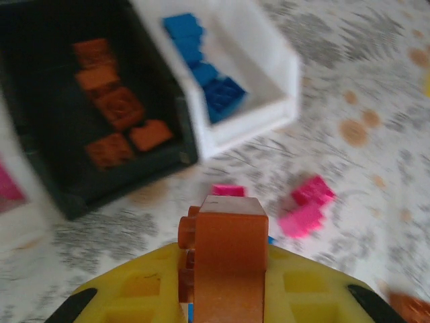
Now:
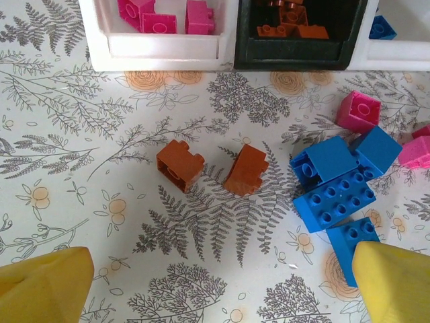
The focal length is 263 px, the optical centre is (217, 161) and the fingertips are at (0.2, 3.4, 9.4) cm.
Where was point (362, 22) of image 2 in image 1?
[193, 119]
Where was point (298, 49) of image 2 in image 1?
[136, 169]
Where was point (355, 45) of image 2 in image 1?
[196, 142]
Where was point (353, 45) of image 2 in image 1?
[193, 143]
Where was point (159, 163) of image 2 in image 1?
out of view
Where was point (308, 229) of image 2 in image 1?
out of view
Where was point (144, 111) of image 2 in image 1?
out of view
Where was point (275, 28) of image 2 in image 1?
[107, 139]
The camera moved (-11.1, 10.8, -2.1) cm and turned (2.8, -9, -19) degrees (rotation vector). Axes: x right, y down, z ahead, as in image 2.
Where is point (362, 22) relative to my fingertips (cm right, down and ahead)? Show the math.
Same point in image 1: (193, 119)
Lens distortion: small
Corrected for the turn = (193, 119) rotated by (-2.8, 9, 19) degrees = (246, 133)
Parallax in x = 246 - 362 = -116 px
Pixels from centre = 246 - 217 = 29 px
Depth = (focal length * move right - pixels from centre * move ahead) / parallax = (263 * (-11.1) - 29 * (-2.1)) / (-116) = (-2919.3 - (-60.9)) / (-116) = -2858.4 / (-116) = 24.6 cm
Right of the camera ≈ 13.8 cm
Down from the camera ≈ -13.2 cm
From the fingertips = (right, down, depth) - fingertips = (13.8, -13.2, 24.6) - (0.2, 3.4, 9.4) = (13.6, -16.6, 15.2) cm
Between the fingers? no
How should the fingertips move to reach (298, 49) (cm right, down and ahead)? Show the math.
Same point in image 1: (136, 169)
Lens distortion: small
Corrected for the turn = (136, 169) rotated by (-2.8, 9, 19) degrees = (178, 162)
Parallax in x = 178 - 298 = -120 px
Pixels from centre = 178 - 217 = -39 px
Depth = (focal length * move right - pixels from centre * move ahead) / parallax = (263 * (-11.1) - (-39) * (-2.1)) / (-120) = (-2919.3 - 81.9) / (-120) = -3001.2 / (-120) = 25.0 cm
Right of the camera ≈ 7.8 cm
Down from the camera ≈ -10.8 cm
From the fingertips = (right, down, depth) - fingertips = (7.8, -10.8, 25.0) - (0.2, 3.4, 9.4) = (7.6, -14.2, 15.6) cm
Between the fingers? no
